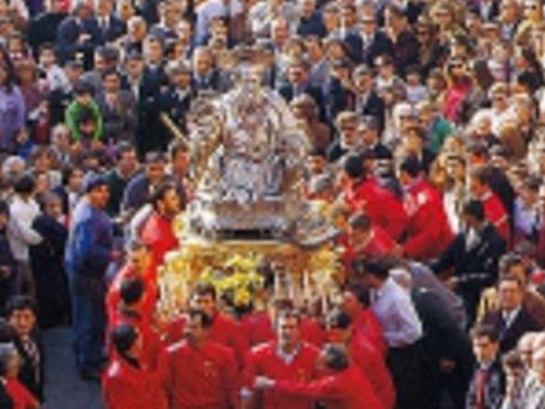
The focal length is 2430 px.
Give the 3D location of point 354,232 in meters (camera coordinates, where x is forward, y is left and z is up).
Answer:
(19.83, -0.67, -0.23)

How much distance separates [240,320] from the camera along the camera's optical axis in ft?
61.2

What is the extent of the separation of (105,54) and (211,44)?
1.57 m

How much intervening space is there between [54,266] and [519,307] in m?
5.15

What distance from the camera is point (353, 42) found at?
1087 inches

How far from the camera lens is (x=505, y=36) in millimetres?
27784

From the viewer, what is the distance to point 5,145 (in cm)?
2550

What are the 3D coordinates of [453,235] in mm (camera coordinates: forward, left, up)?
(21167, -1575, -272)

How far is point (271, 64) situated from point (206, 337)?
901cm

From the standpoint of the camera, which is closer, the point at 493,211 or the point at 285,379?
the point at 285,379

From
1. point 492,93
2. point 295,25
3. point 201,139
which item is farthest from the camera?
point 295,25

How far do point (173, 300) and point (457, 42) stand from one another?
810 cm

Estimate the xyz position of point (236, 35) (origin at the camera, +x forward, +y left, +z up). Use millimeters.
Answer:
(29061, 427, 2030)

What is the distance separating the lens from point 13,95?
84.6ft

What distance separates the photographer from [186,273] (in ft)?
63.8

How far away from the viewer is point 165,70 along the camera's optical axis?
2638cm

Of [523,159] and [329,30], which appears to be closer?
[523,159]

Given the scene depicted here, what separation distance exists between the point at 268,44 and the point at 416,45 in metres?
1.72

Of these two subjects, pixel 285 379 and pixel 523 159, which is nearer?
pixel 285 379

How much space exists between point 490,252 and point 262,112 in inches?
87.9

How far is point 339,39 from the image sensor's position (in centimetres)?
2701

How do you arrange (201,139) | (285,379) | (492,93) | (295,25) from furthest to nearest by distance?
(295,25), (492,93), (201,139), (285,379)

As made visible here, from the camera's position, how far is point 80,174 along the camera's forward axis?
2254cm
